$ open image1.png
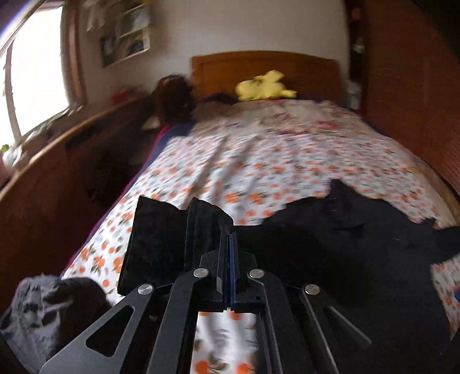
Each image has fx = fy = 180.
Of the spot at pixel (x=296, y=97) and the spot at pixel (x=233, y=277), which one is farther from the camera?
The spot at pixel (x=296, y=97), I'd say.

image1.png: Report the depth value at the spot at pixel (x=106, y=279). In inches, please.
I'd estimate 12.0in.

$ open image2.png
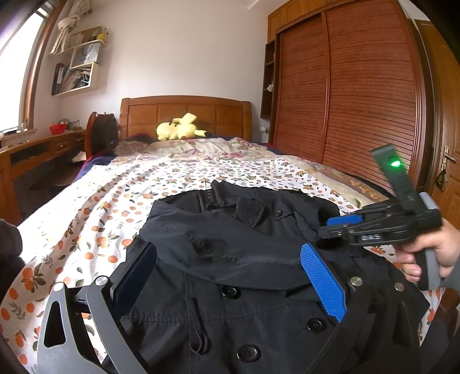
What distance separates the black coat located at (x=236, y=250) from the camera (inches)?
12.8in or so.

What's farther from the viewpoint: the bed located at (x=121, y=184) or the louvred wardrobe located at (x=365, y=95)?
The louvred wardrobe is farther.

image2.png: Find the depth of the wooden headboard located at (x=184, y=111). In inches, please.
Roughly 67.6in.

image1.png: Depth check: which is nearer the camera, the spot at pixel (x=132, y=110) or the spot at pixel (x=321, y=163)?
It's the spot at pixel (x=321, y=163).

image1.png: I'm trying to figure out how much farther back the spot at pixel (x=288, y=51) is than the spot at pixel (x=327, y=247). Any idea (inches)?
The spot at pixel (x=288, y=51) is farther by 36.5in.

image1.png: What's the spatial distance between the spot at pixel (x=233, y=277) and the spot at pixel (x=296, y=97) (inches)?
I'd say 60.9in.

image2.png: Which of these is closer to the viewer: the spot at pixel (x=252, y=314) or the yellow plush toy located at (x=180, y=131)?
The spot at pixel (x=252, y=314) sits closer.

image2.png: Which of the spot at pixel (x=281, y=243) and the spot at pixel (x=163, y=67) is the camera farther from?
The spot at pixel (x=163, y=67), by depth.

